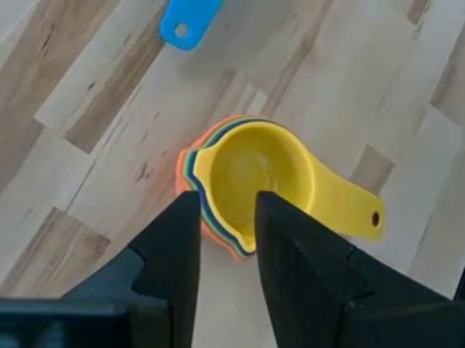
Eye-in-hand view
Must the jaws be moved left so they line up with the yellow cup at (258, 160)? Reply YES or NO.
NO.
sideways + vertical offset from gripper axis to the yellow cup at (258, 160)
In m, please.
0.032 metres right, 0.057 metres down.
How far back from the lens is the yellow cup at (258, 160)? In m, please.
Approx. 0.285 metres.
